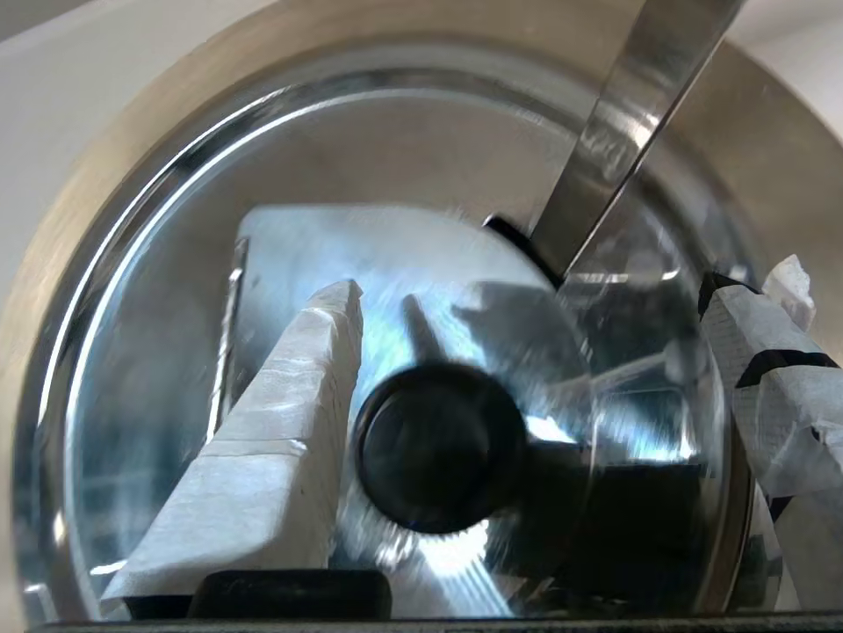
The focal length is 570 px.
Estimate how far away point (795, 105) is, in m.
0.145
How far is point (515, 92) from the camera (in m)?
0.167
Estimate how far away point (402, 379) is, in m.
0.103
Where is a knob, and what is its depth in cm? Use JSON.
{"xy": [440, 449], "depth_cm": 9.8}
